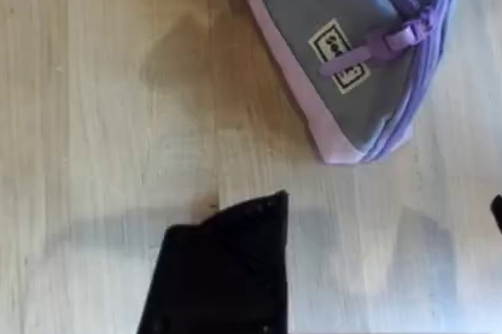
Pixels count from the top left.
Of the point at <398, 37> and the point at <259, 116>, the point at <259, 116> is lower.
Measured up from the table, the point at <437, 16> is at 10 cm.
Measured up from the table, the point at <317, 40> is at 5 cm.
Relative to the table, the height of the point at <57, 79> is 0 cm.
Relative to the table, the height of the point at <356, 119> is 5 cm.
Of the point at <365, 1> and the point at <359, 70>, the point at <365, 1> is higher.
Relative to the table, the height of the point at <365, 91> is 6 cm.
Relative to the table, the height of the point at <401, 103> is 7 cm.
